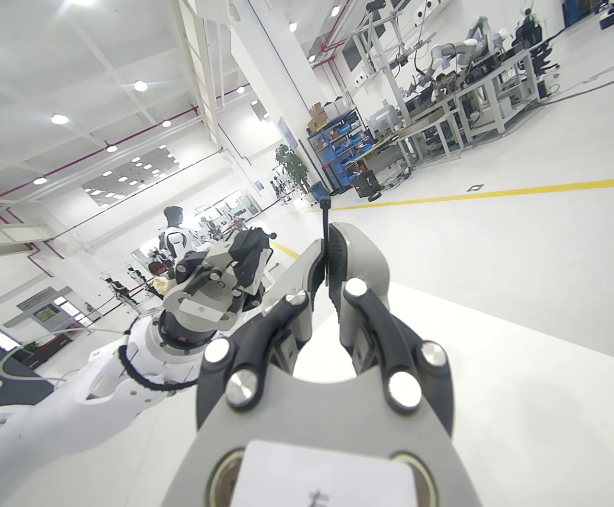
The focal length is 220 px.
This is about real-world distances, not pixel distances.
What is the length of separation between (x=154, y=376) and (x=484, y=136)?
4.346 metres

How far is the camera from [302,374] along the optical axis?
51.1 cm

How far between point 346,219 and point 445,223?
1.789 metres

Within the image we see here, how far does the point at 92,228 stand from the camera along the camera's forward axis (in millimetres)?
6537

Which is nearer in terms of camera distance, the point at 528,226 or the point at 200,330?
the point at 200,330

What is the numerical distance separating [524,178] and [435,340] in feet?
7.404

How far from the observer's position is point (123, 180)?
7006 millimetres

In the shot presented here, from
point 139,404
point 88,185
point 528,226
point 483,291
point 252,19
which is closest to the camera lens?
point 139,404

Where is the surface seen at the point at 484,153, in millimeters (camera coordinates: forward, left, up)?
(2803, -2084, 1098)

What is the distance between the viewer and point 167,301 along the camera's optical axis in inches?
8.32

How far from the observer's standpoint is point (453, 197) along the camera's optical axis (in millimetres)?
2289

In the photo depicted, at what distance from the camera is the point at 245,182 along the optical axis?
7.923 m

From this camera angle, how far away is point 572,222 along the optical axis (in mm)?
1277

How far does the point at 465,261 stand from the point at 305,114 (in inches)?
195.62

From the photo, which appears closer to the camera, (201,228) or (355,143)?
(355,143)

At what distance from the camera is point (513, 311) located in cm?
104.3

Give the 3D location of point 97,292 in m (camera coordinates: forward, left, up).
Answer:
(6.644, 7.086, -1.721)
